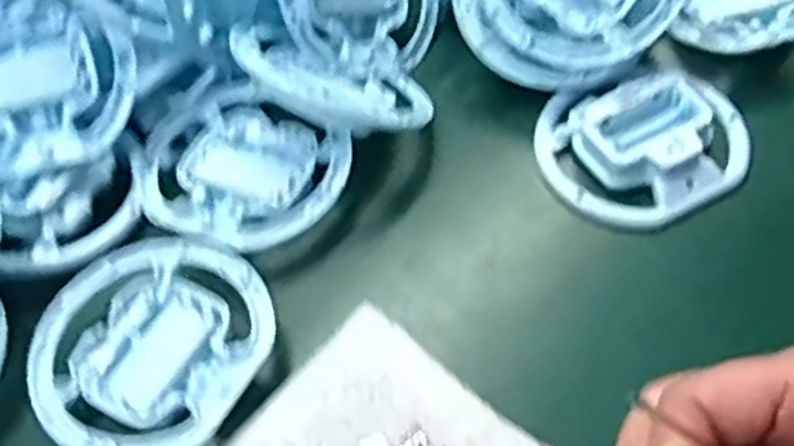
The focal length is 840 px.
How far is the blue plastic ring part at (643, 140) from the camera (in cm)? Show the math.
Edge pixels: (534, 149), (752, 149)
Physical span ~ 11.1 cm
Apparent span = 752 - 534 = 218 px
Distance from the camera = focal length * physical span / apparent span = 840 * 11.1 / 218 = 42.8 cm
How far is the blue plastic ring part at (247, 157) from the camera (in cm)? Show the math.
Edge pixels: (143, 166), (352, 166)
Physical span ~ 10.5 cm
Apparent span = 352 - 143 = 209 px
Distance from the camera = focal length * physical span / apparent span = 840 * 10.5 / 209 = 42.2 cm
